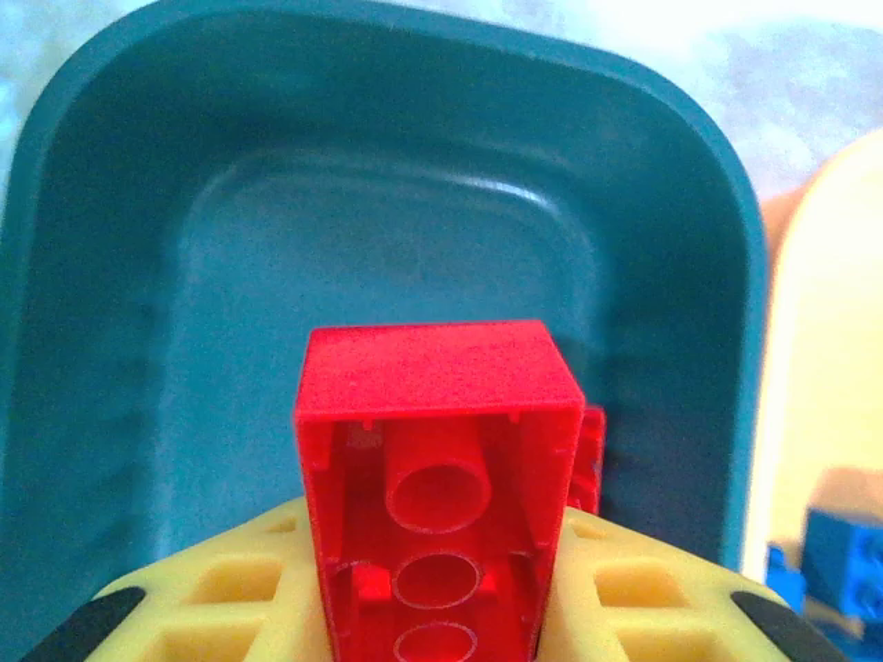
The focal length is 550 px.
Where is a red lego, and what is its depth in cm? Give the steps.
Pixel: (439, 428)
Endpoints: (306, 491), (567, 491)
Span in the image = 567 - 306 = 261 px
Actual span ≈ 2.8 cm
Depth = focal length · actual span / span in the image = 550 · 2.8 / 261 = 5.9 cm
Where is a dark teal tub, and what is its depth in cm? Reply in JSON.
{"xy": [246, 173], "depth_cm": 16.4}
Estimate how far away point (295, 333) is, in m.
0.17
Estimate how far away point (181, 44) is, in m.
0.11
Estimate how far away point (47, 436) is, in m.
0.12
